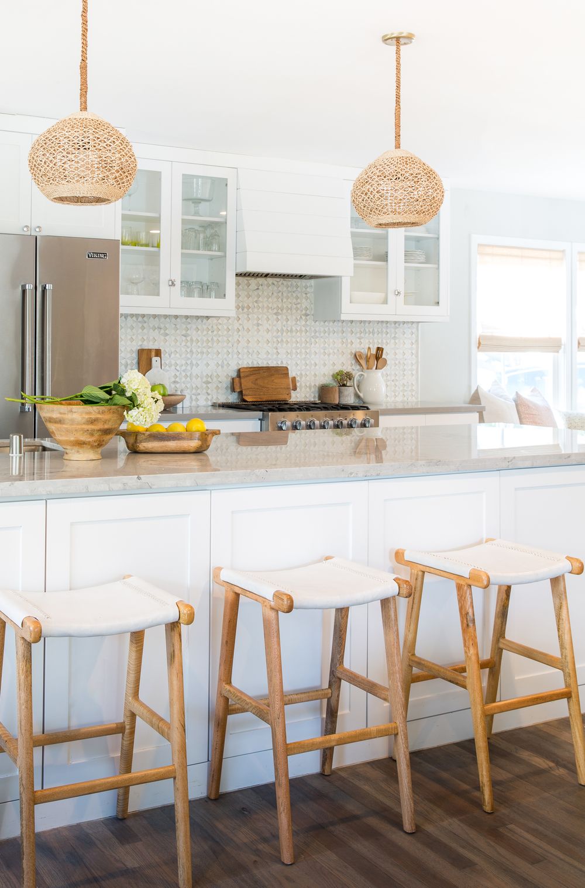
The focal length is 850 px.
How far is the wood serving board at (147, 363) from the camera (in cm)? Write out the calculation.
Edges: (145, 348), (145, 374)
Real size ≈ 16.5 cm
Size in the image = 374 − 348 = 26 px
Depth = focal length × real size / size in the image = 850 × 16.5 / 26 = 539.4 cm
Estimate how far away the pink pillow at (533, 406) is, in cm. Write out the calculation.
Edges: (515, 393), (556, 427)
Real size ≈ 38.2 cm
Size in the image = √((556 − 515)² + (427 − 393)²) = 53 px
Depth = focal length × real size / size in the image = 850 × 38.2 / 53 = 612.6 cm
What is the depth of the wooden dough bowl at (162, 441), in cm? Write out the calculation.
Edges: (117, 435), (218, 435)
Real size ≈ 31.6 cm
Size in the image = 218 − 117 = 101 px
Depth = focal length × real size / size in the image = 850 × 31.6 / 101 = 265.9 cm
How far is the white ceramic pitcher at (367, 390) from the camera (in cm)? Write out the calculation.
Edges: (370, 370), (370, 407)
Real size ≈ 25.1 cm
Size in the image = 407 − 370 = 37 px
Depth = focal length × real size / size in the image = 850 × 25.1 / 37 = 576.6 cm
